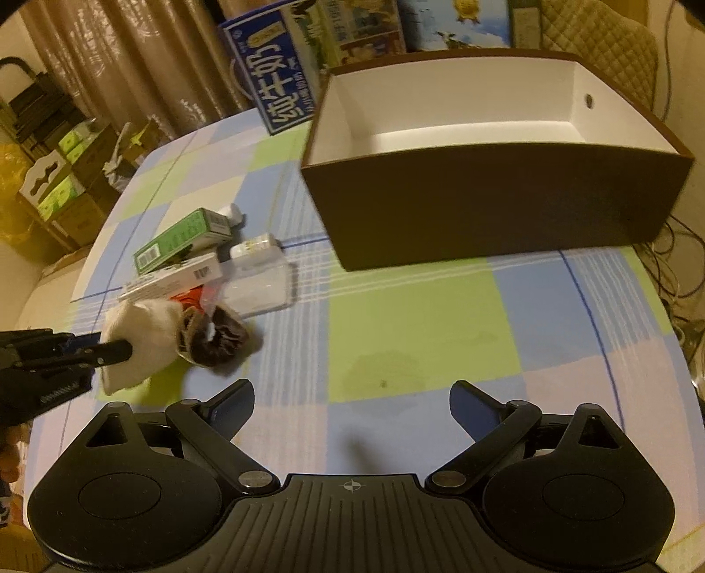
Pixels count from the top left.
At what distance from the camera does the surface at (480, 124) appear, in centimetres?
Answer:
39.4 centimetres.
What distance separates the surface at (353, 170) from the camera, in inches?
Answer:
8.4 inches.
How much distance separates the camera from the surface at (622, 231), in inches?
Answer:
9.1 inches.
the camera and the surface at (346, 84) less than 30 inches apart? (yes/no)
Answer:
Yes.
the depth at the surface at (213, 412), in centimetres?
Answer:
9.2 centimetres.
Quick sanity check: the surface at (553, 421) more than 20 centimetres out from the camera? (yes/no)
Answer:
No.
